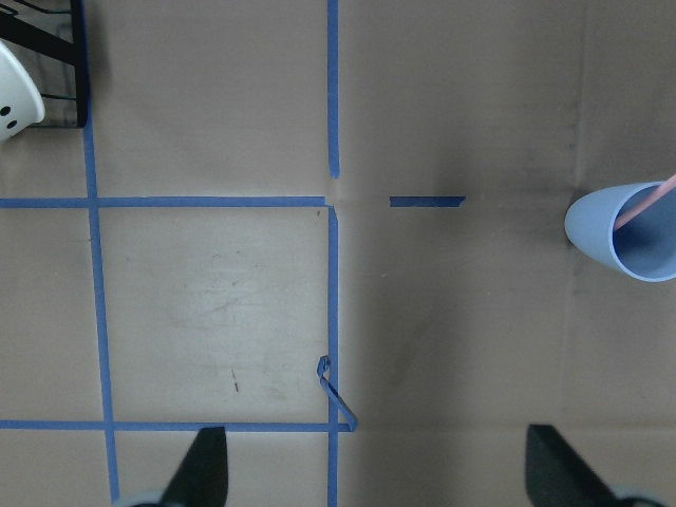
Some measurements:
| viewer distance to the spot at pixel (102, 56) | 46.4 cm |
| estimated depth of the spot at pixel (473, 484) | 52.6 cm |
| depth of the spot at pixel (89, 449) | 52.6 cm |
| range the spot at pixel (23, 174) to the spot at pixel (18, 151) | 2.3 cm |
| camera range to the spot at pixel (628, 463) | 51.9 cm |
